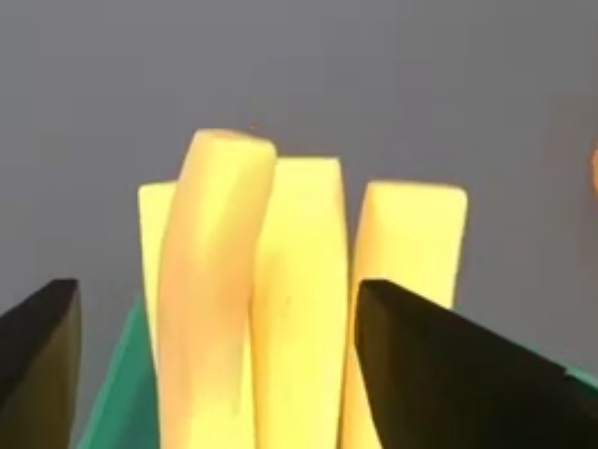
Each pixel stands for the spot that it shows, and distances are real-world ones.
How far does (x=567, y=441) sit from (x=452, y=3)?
221 millimetres

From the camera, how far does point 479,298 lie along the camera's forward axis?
0.792ft

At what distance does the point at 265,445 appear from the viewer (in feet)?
0.472

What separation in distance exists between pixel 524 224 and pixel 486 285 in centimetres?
2.5

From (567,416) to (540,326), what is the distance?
7.06 inches

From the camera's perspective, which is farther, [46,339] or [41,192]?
[41,192]

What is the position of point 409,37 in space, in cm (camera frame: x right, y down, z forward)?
(3.6, -6.4, 25.7)

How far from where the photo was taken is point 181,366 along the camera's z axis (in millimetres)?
131

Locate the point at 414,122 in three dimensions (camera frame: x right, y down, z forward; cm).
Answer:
(3.6, -3.4, 25.0)

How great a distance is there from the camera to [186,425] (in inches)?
5.26

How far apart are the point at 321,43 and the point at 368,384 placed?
164 millimetres

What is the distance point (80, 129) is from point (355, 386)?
4.77 inches

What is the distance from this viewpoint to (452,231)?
0.147m

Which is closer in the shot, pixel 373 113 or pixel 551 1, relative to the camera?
pixel 373 113

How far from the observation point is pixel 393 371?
0.097 metres

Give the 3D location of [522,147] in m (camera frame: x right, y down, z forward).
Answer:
(0.071, -0.026, 0.258)

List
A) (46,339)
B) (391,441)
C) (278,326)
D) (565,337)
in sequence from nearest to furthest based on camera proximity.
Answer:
(46,339), (391,441), (278,326), (565,337)

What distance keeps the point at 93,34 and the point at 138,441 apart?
126mm

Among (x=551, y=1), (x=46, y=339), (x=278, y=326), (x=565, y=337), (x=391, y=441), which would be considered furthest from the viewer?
(x=551, y=1)

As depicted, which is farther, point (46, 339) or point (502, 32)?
point (502, 32)

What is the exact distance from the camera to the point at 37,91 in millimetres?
218

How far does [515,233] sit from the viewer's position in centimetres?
25.0

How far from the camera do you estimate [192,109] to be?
231 mm
